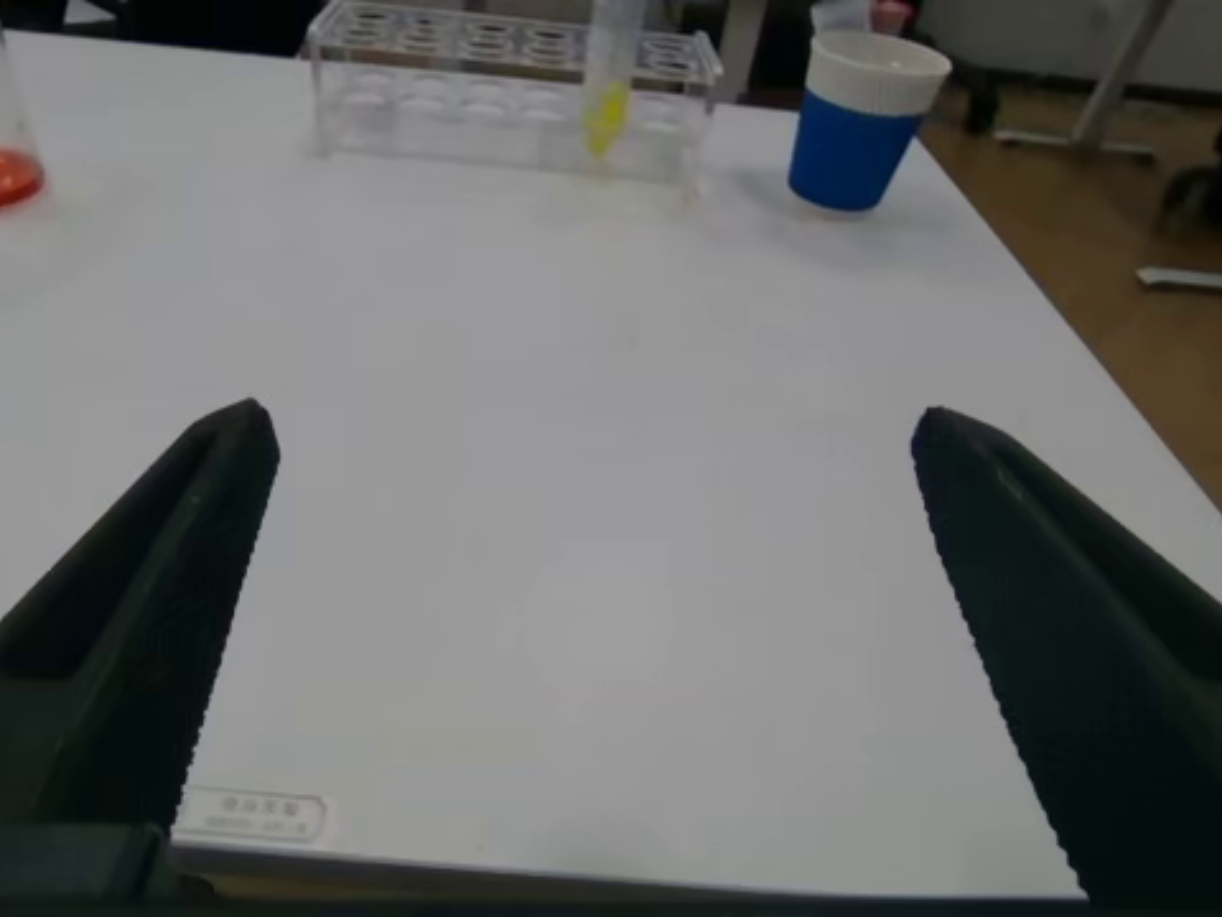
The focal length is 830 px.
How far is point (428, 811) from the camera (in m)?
0.224
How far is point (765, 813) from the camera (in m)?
0.233
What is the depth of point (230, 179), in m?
0.477
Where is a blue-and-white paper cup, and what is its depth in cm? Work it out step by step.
Position in the image: (877, 75)
Edges: (803, 112), (915, 132)
Size in the image = √((915 - 803)² + (132 - 112)²) = 114 px
Physical size ≈ 6.4 cm
Distance = focal length · physical size / size in the image = 830 · 6.4 / 114 = 46.6 cm
